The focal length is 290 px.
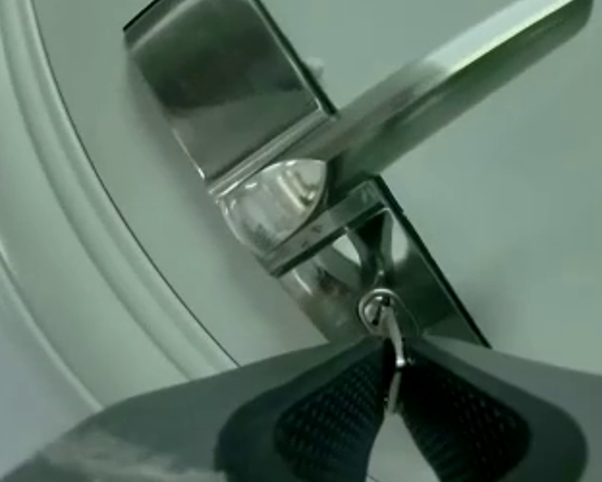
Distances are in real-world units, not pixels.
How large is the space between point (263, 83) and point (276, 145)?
28 mm

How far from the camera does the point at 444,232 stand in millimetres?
127

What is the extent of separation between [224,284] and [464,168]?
0.429ft

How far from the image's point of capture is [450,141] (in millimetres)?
115

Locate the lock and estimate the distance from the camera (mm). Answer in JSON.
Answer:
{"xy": [417, 268], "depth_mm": 130}

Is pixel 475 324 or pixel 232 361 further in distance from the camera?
pixel 232 361

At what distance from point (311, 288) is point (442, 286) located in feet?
0.203

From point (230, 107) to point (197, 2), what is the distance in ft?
0.183

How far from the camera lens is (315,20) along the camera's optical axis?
0.364 feet

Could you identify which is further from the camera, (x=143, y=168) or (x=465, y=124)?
(x=143, y=168)

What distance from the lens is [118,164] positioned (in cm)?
14.7

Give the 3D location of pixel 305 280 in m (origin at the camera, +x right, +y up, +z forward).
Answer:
(0.002, -0.017, 0.130)

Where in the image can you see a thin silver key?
[379,319]

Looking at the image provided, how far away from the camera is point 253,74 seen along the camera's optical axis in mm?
116

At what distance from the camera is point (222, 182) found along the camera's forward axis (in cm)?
12.8

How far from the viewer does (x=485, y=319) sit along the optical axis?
135mm

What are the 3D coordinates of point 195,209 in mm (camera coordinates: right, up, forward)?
(-51, 14, 143)

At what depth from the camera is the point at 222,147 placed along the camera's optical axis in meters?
0.126
